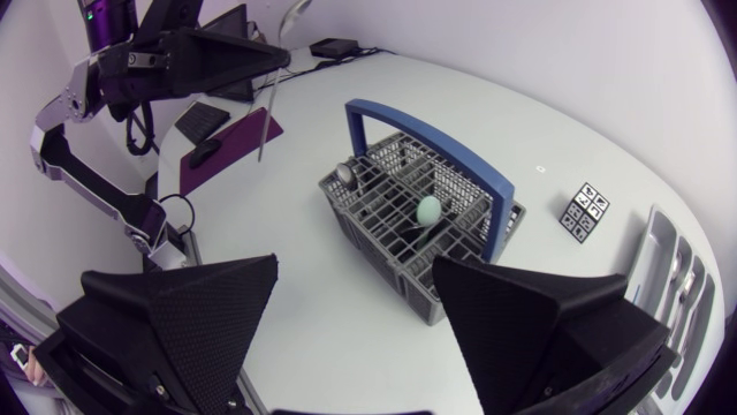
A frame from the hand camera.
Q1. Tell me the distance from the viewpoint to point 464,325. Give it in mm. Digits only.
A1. 76

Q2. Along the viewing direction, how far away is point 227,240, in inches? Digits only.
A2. 18.5

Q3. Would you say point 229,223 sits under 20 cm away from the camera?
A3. No

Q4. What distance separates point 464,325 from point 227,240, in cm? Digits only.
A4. 49.5

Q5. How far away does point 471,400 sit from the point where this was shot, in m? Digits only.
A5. 0.219

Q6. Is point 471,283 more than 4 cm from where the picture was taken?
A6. Yes

